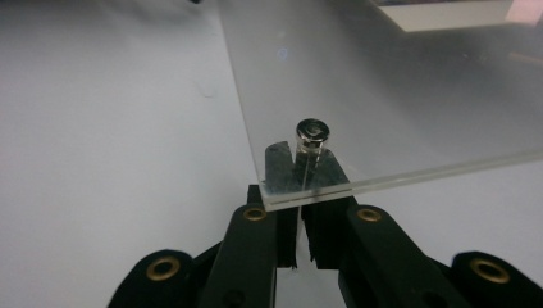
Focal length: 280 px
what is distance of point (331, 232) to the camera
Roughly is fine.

approximately 81 millimeters

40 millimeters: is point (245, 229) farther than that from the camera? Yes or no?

yes

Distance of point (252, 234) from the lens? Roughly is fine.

approximately 69 millimeters

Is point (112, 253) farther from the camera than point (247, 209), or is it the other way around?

point (112, 253)

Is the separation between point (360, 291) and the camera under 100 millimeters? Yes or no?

yes

